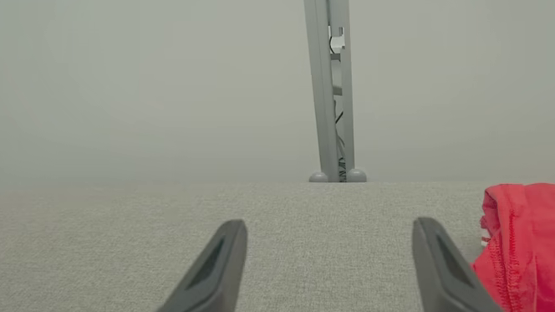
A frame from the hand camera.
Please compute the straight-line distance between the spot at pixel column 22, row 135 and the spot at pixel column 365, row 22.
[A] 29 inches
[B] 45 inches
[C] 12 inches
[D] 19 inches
[A]
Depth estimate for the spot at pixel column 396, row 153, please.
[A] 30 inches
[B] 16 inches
[A]
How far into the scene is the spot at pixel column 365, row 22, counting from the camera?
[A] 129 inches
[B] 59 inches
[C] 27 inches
[C]
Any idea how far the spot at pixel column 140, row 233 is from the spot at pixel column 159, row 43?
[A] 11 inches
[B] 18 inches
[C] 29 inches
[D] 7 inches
[B]
